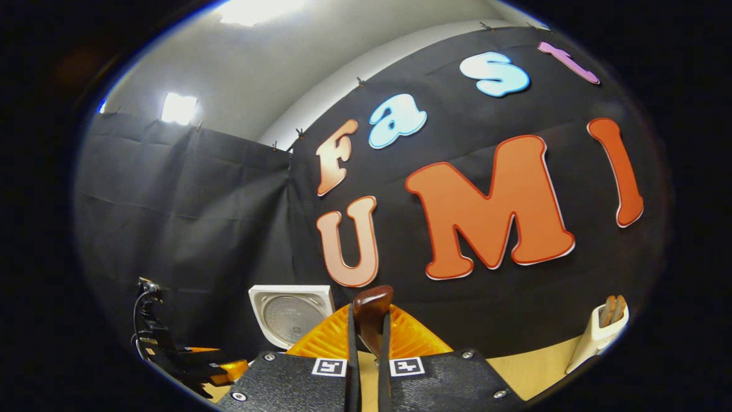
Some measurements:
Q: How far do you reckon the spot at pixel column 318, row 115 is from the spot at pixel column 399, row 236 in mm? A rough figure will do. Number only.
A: 1024
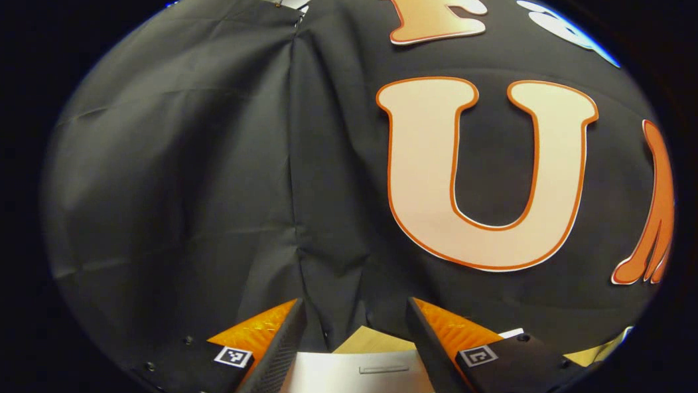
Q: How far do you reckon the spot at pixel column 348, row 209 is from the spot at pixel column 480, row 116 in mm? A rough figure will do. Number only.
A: 336
